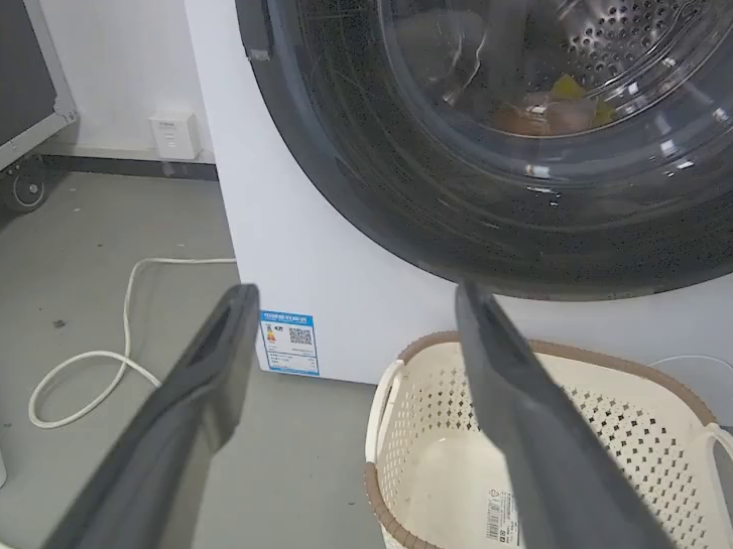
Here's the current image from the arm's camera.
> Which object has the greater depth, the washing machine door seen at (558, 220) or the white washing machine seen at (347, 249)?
I'd go with the white washing machine.
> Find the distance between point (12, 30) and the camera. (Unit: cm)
Roughly 92.6 centimetres.
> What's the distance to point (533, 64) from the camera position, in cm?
40.4 centimetres, roughly.
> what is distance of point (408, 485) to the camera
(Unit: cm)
It's about 56.0 centimetres away.
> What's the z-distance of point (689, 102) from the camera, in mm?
Close to 394 millimetres.
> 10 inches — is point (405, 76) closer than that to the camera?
No
